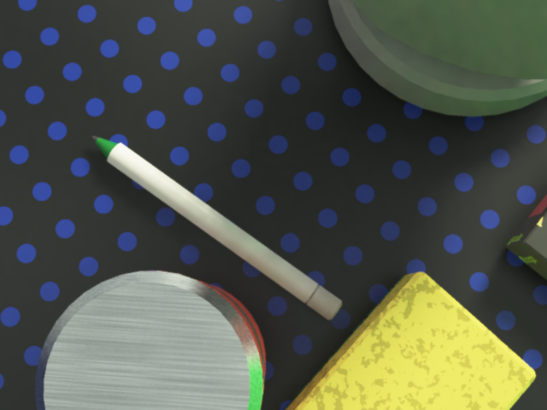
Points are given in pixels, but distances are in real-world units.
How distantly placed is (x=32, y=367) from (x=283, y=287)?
0.403 feet

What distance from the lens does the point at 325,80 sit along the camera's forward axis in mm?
364

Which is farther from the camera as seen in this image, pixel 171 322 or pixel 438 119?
pixel 438 119

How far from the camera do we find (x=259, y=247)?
1.125 feet

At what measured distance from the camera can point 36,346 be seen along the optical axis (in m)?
0.346

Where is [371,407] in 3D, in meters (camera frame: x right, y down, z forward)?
(0.040, 0.084, 0.306)

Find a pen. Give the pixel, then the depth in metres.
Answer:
(220,228), 0.343 metres

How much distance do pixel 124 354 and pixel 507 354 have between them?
16.3cm

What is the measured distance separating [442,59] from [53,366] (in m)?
0.204

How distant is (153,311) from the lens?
240 millimetres

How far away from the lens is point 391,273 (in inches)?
13.82

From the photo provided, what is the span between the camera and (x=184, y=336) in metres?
0.239

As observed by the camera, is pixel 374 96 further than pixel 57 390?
Yes

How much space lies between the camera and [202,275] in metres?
0.351

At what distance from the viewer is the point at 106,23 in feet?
1.206

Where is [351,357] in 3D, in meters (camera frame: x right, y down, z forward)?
(0.033, 0.064, 0.309)

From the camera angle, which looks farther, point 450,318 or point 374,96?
point 374,96

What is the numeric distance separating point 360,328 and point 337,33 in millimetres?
145
